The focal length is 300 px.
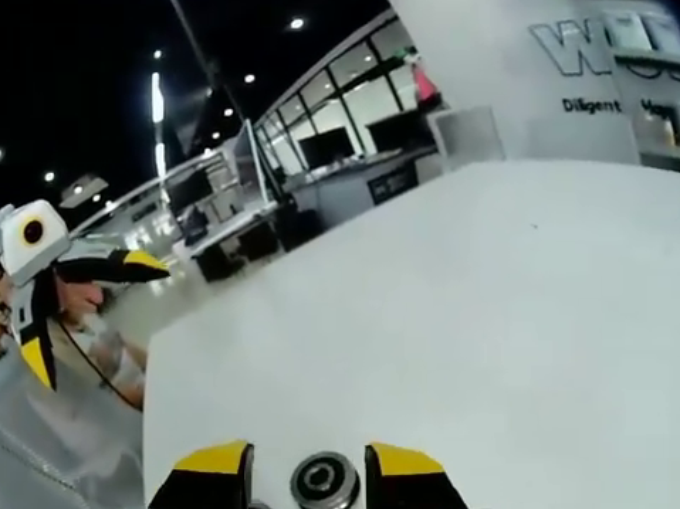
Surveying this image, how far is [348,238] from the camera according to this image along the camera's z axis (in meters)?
0.644

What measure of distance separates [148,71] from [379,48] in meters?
2.710

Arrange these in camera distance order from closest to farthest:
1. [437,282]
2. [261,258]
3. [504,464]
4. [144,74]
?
1. [504,464]
2. [437,282]
3. [144,74]
4. [261,258]

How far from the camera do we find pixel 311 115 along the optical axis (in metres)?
4.627

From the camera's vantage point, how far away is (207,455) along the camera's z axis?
0.078 meters

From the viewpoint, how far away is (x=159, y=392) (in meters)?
0.320

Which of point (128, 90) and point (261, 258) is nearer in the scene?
point (128, 90)

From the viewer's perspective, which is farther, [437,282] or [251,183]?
[251,183]

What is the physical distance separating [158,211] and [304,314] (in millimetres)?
5529

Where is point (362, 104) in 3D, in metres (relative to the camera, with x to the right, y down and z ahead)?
(0.353, -2.096, 3.786)

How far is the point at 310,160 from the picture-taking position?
9.177 ft

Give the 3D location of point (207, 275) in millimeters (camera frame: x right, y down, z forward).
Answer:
(-1821, 262, 3863)

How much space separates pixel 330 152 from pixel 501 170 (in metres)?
2.262

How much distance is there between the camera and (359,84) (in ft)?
11.897

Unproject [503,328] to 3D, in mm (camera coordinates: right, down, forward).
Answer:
(149, 60, 236)

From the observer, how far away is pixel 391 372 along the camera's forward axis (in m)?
0.239

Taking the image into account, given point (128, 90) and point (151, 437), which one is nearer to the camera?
point (151, 437)

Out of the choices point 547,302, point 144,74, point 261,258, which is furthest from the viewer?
point 261,258

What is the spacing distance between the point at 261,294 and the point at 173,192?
343.9 centimetres

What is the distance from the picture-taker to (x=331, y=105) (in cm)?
420.0

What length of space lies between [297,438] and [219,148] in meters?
5.778

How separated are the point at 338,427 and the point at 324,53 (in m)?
4.486

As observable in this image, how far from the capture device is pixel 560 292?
0.245m
